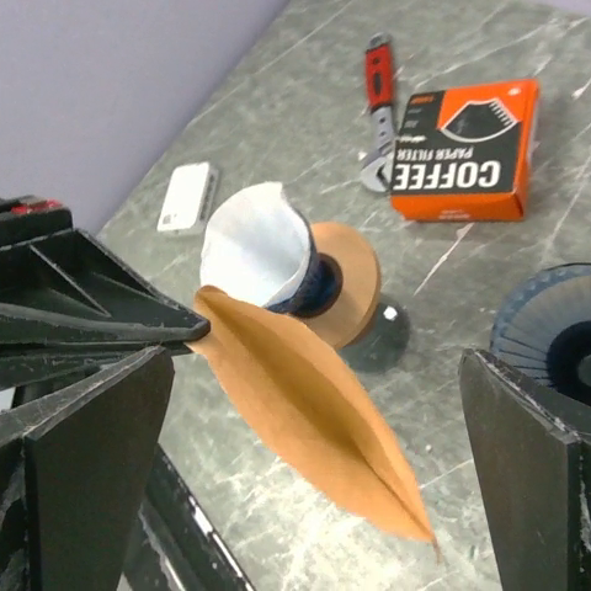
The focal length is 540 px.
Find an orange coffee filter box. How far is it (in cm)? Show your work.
Location: (469, 123)
Opposite edges: (395, 141), (530, 155)
Apparent size = √((530 − 395)² + (155 − 141)²) = 136 px
True size ≈ 14.1 cm
Depth = focal length × true size ÷ apparent size = 540 × 14.1 ÷ 136 = 56.0 cm
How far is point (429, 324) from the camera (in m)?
0.55
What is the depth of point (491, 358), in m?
0.13
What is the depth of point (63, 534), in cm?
9.2
